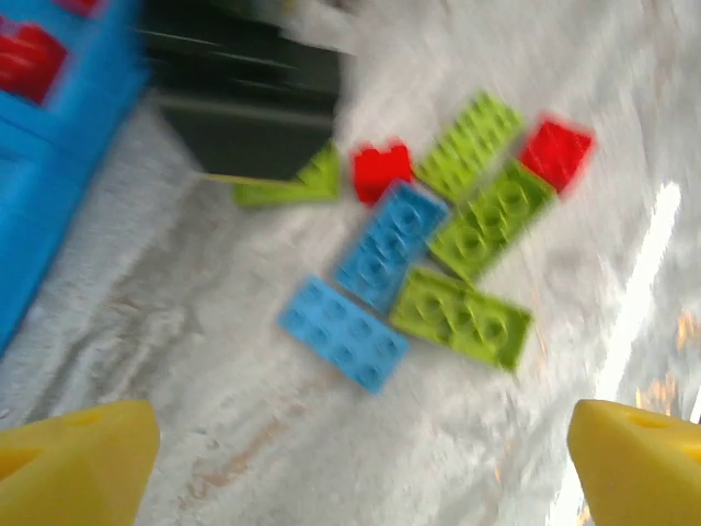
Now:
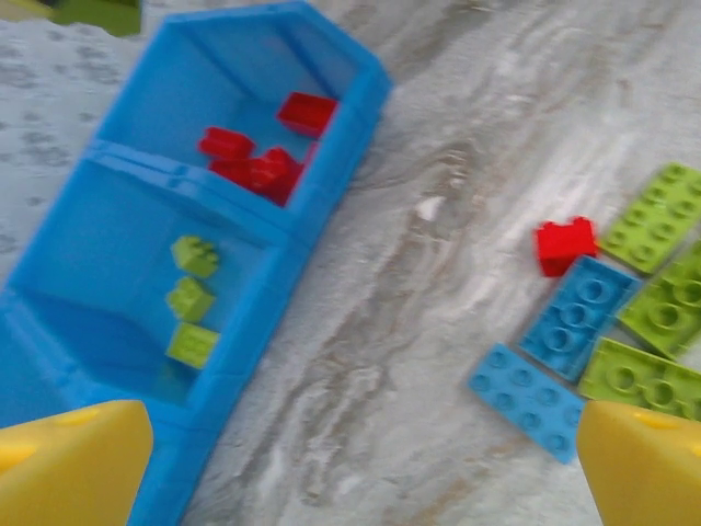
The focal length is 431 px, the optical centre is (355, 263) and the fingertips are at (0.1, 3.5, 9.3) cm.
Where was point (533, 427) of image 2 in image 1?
[347, 362]
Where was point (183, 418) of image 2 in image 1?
out of view
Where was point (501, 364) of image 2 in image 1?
[316, 299]
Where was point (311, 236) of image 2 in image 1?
[89, 149]
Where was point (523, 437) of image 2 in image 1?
[337, 372]
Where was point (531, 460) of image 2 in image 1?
[345, 393]
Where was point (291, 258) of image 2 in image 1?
[60, 177]
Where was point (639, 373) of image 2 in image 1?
[444, 301]
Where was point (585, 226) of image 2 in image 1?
[402, 153]
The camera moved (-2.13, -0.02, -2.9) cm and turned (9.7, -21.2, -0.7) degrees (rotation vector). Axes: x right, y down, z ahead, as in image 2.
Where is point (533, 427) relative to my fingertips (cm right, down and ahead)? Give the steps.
Same point in image 1: (347, 362)
Lens distortion: small, but the shift is too small to rely on once the turn is undone
Estimated depth ≈ 22.1 cm
Right of the camera = (x − centre x) × depth / focal length = (533 − 355) × 22.1 / 431 = 9.1 cm
Down from the camera = (y − centre y) × depth / focal length = (427 − 263) × 22.1 / 431 = 8.4 cm
Offset = (right, down, depth) − fingertips = (9.1, 8.4, 22.1) − (0.1, 3.5, 9.3) = (9.0, 4.9, 12.8) cm
If I closed now, would that point be between the fingertips? no
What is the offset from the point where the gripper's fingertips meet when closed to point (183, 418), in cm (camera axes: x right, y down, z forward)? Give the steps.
Same point in image 1: out of view, so can't triangulate
Estimated depth ≈ 28.9 cm
Right of the camera ≈ -11.7 cm
Down from the camera ≈ 10.4 cm
Offset = (right, down, depth) − fingertips = (-11.7, 10.4, 28.9) − (0.1, 3.5, 9.3) = (-11.8, 6.9, 19.6) cm
If I closed now, would that point be between the fingertips? no
